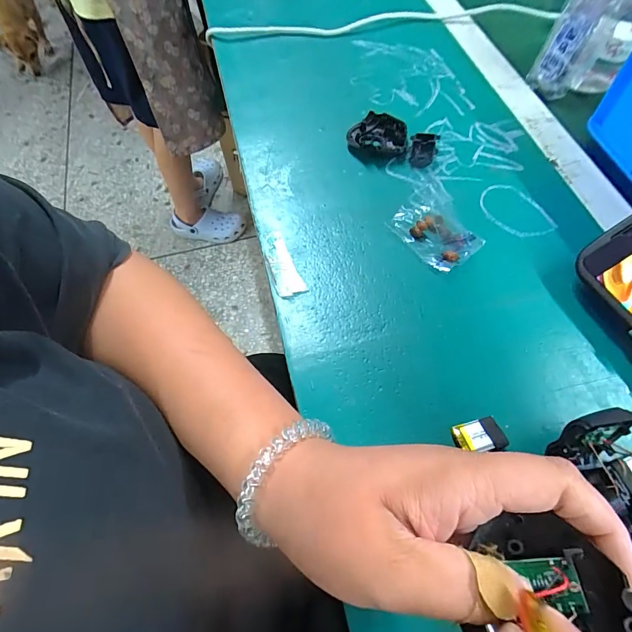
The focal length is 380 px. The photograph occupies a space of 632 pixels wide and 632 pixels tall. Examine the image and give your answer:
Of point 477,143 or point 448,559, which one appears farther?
point 477,143

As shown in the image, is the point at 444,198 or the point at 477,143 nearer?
the point at 444,198

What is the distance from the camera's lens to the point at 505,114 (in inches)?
16.23

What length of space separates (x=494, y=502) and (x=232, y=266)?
1174 millimetres

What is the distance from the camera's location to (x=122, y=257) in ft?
0.804

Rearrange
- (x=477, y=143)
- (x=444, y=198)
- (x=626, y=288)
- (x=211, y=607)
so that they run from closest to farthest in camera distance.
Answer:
(x=211, y=607)
(x=626, y=288)
(x=444, y=198)
(x=477, y=143)

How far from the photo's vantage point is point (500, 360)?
28.5 centimetres

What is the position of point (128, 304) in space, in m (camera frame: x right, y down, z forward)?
(-0.114, -0.007, 0.229)

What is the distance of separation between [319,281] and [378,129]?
0.636 feet

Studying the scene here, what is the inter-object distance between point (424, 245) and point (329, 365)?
0.459ft

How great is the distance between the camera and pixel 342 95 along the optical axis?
43.9 centimetres

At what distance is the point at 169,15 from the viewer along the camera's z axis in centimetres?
71.2

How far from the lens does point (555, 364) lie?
0.923 ft

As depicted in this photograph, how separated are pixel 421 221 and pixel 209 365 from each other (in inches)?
9.25

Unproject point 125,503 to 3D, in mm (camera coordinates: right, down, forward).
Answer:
(-77, 75, 151)

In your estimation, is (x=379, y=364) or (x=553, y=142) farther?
(x=553, y=142)

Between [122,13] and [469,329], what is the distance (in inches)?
32.72

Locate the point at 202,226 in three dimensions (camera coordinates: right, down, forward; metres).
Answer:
(-0.374, -0.293, 1.237)

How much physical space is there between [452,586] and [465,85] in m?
0.504

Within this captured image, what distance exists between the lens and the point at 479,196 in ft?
1.191

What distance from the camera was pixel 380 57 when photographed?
47.7cm

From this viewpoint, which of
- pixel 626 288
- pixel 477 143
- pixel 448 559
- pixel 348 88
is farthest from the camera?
pixel 348 88

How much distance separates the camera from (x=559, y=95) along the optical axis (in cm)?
42.7
